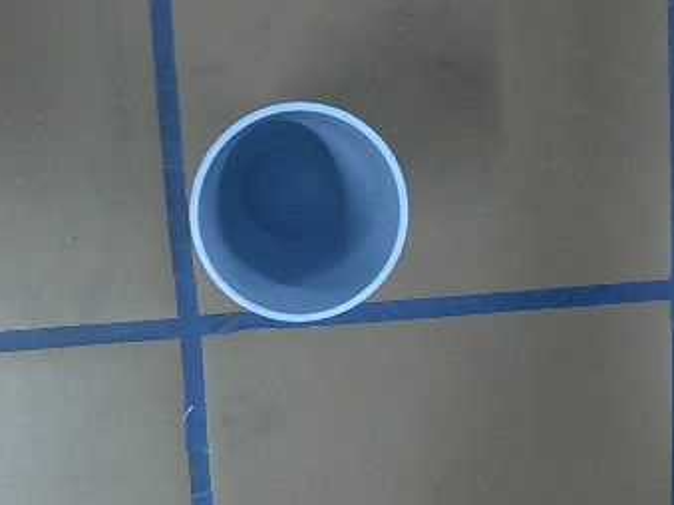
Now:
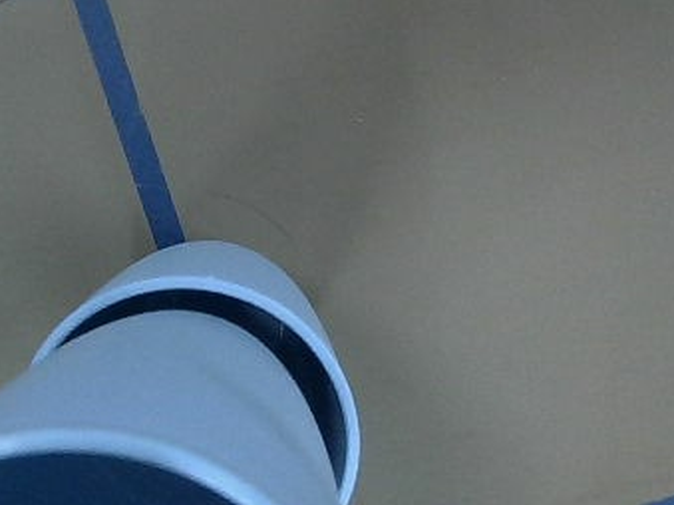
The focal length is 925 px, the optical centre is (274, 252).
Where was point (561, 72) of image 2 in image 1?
out of view
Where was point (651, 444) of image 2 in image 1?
out of view
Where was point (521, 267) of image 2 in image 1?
out of view
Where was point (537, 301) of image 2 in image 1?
out of view
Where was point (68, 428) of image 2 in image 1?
out of view
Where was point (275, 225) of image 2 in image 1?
out of view
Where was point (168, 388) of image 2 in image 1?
out of view
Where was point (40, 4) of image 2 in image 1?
out of view
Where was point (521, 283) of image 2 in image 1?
out of view
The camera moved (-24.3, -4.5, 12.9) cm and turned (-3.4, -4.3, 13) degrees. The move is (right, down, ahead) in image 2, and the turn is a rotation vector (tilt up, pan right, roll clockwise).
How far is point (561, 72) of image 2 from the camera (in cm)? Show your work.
In image 1: out of view, so can't triangulate
Depth ~ 29.3 cm
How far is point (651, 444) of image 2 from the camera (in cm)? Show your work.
In image 1: out of view, so can't triangulate
Depth ~ 31.9 cm
